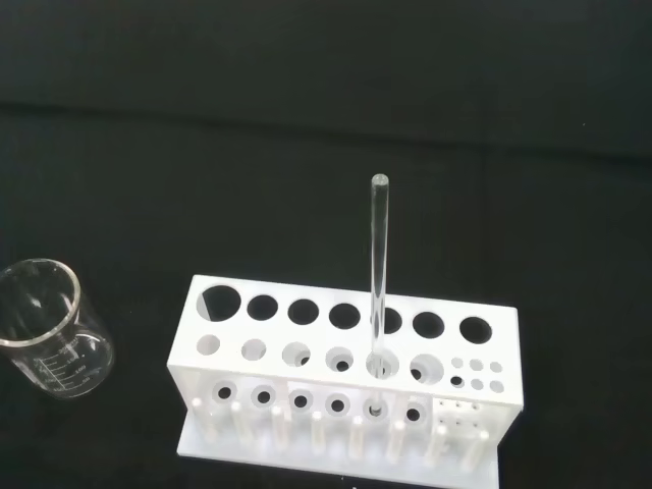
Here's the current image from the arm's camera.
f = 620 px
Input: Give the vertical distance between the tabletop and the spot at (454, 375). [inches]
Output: It's 3.5 inches up.
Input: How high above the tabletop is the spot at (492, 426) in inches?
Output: Its height is 1.8 inches.
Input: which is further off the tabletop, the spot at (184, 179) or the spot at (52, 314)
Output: It's the spot at (52, 314).
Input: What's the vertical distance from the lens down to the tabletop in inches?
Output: The camera is at 18.1 inches.
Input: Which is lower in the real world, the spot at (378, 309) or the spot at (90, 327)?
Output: The spot at (90, 327) is lower.
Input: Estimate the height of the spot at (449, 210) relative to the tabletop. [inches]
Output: It's 0.0 inches up.
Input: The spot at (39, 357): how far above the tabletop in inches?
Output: It's 2.9 inches up.
